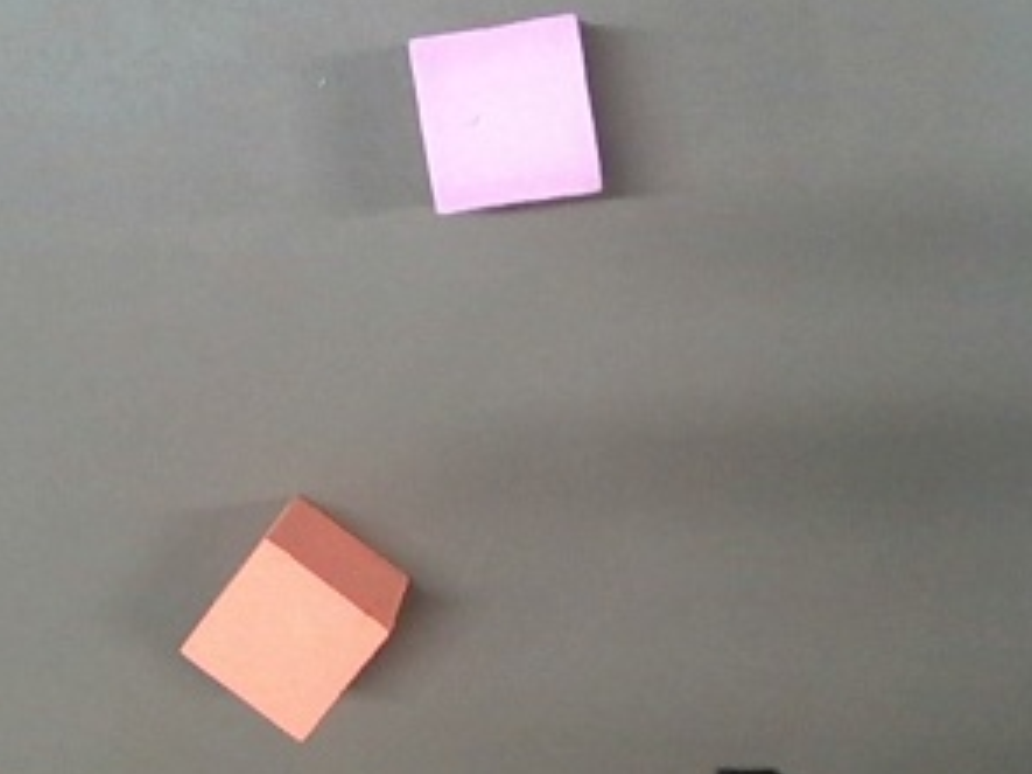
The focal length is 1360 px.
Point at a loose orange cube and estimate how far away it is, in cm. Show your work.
Pixel: (295, 618)
Edges: (242, 698), (360, 541)
Apparent span = √((360 − 242)² + (698 − 541)²) = 196 px
True span ≈ 7.8 cm
Distance from the camera = focal length × true span / apparent span = 1360 × 7.8 / 196 = 54.1 cm
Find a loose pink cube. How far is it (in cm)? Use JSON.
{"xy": [502, 110], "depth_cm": 47.9}
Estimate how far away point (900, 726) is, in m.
0.56
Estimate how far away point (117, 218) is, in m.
0.56
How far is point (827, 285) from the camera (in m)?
0.53
